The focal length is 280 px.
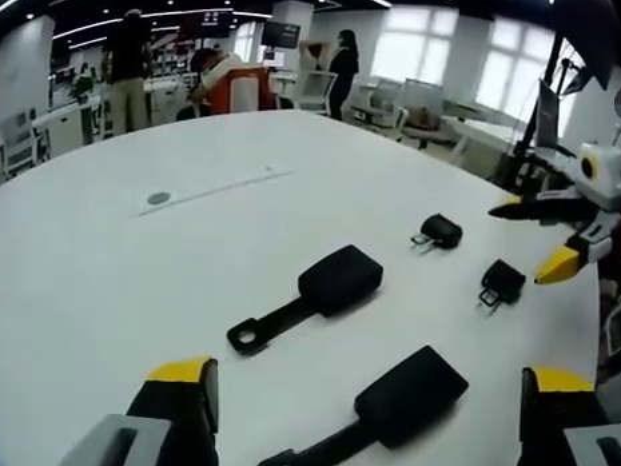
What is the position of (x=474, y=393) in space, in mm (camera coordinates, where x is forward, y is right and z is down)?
(177, 128, 134)

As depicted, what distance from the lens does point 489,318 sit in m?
0.247

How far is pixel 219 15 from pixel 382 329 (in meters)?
4.009

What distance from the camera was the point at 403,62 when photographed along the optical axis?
4.398 metres

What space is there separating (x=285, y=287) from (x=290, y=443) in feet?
0.495

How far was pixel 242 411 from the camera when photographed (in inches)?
6.56

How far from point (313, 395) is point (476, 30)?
5.317 metres

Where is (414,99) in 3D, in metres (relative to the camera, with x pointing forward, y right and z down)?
(2.780, 1.112, -1.521)

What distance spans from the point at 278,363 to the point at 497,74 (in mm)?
4974

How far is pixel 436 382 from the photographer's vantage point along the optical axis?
0.525ft

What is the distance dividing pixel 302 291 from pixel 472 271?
217mm

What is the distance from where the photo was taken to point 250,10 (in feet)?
15.457

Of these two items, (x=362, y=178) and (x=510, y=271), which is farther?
(x=362, y=178)

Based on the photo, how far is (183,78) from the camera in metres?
2.281

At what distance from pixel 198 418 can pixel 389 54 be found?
5.894 meters

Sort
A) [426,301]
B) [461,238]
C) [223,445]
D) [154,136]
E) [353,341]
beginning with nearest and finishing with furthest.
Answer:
[223,445] → [353,341] → [426,301] → [461,238] → [154,136]

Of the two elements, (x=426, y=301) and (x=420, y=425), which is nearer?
(x=420, y=425)

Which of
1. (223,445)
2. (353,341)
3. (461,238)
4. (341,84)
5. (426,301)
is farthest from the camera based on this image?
(341,84)

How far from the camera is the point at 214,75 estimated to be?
2100 mm

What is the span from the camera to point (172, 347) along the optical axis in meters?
0.203

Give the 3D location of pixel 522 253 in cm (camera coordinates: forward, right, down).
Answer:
(36.0, 33.5, 3.2)

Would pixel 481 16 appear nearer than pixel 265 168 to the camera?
No

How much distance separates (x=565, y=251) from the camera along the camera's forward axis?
18.3 cm
